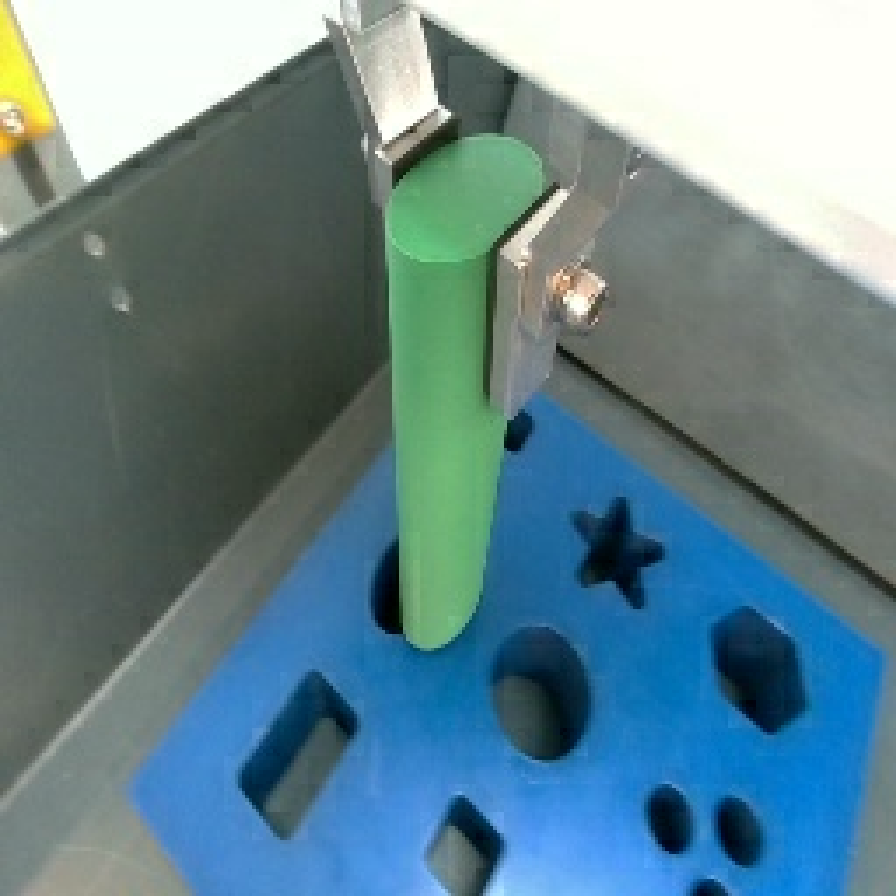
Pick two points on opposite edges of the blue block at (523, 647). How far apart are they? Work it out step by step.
Physical size ≈ 27.9 cm
Edge pixels: (236, 647), (869, 647)
Apparent size = 869 - 236 = 633 px
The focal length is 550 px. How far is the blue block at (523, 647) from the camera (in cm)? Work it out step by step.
Depth = focal length · physical size / apparent size = 550 · 27.9 / 633 = 24.2 cm
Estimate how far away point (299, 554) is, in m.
0.303
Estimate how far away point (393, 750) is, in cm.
21.4
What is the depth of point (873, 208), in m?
0.063
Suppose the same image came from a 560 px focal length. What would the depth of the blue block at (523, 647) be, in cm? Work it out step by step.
Depth = focal length · physical size / apparent size = 560 · 27.9 / 633 = 24.7 cm
